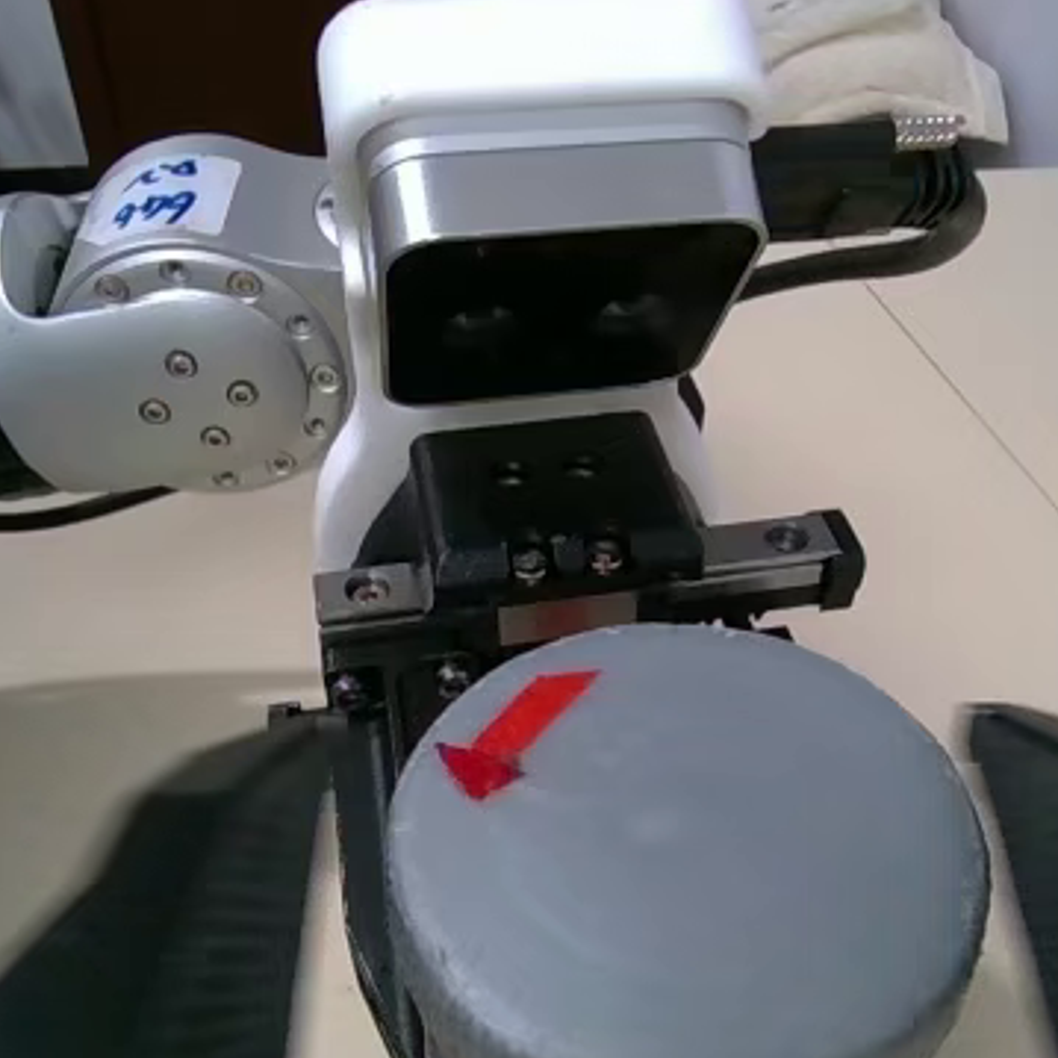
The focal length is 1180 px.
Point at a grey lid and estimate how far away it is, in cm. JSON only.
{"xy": [691, 944], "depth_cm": 8.4}
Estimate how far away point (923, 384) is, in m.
0.523
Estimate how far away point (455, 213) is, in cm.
12.0
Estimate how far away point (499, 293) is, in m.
0.133
